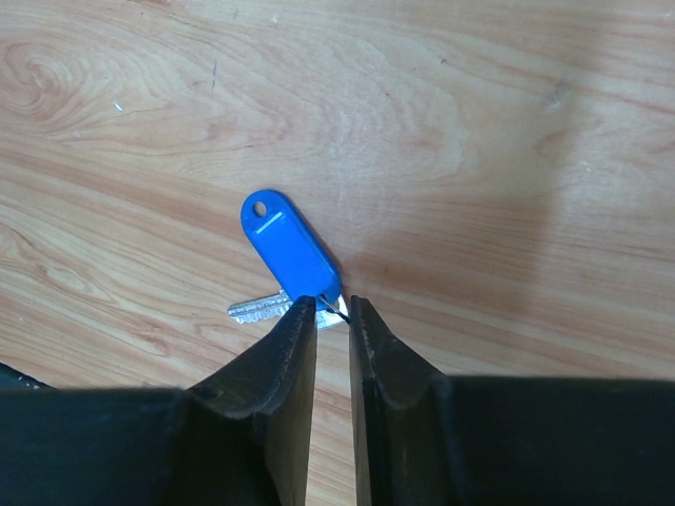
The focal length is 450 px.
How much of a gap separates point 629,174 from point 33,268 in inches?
9.95

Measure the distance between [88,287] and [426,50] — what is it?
7.15 inches

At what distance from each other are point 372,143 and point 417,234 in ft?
0.106

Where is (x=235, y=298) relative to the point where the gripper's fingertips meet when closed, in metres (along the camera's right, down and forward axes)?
(-0.033, 0.001, 0.033)

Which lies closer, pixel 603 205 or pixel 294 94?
pixel 603 205

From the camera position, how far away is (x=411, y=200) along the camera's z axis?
144mm

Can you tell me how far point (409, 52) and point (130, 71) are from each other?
104mm

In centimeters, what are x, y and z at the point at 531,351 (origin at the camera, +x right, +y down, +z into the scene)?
(6.2, 3.2, 14.6)

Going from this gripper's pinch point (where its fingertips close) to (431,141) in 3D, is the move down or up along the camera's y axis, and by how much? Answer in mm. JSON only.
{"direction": "up", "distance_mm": 51}

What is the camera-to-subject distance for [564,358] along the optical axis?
0.468 feet

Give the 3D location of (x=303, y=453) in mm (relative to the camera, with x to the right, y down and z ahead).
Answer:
(-8, 46, 103)

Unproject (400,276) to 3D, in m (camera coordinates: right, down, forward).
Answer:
(0.021, 0.008, 0.153)

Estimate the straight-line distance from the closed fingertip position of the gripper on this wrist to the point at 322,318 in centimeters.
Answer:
1.7

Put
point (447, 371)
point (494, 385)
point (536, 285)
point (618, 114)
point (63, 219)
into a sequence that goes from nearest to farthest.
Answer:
point (494, 385), point (618, 114), point (536, 285), point (447, 371), point (63, 219)

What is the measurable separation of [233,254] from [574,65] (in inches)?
5.01

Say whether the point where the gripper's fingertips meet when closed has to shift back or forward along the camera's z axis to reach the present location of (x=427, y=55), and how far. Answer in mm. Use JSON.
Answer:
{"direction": "back", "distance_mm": 21}

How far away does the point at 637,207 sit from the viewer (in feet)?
0.401

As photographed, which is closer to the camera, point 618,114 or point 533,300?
point 618,114

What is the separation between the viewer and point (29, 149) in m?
0.197

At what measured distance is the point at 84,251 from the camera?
20.5 centimetres

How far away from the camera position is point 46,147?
193 millimetres

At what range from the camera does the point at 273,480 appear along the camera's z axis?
0.063 meters

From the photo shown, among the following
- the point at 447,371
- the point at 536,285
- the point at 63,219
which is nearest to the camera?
the point at 536,285

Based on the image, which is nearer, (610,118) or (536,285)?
(610,118)

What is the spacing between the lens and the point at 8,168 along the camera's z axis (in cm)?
20.5

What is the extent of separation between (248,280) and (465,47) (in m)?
0.110

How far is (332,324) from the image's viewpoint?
6.53 inches
